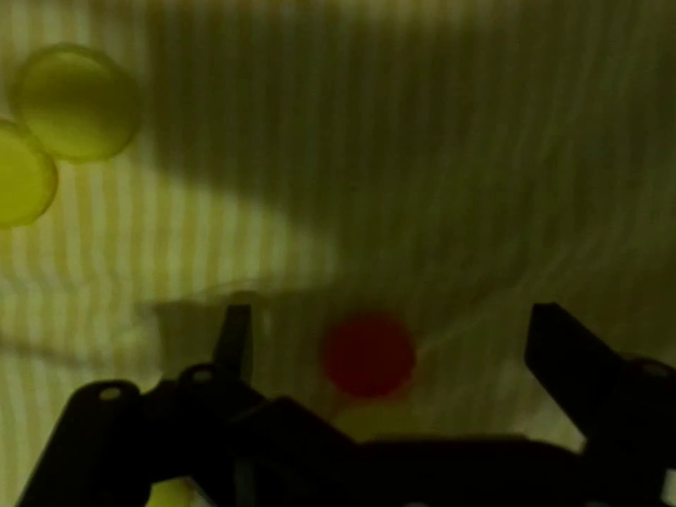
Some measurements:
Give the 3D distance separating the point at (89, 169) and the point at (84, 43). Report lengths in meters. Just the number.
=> 0.034
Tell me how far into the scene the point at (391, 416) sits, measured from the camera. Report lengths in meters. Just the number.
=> 0.189
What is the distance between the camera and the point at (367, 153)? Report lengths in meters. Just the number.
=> 0.155
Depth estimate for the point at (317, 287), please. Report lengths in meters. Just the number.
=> 0.169
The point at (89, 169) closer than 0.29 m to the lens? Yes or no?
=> yes
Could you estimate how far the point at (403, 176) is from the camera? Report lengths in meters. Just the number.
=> 0.159
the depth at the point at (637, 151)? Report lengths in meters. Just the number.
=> 0.165
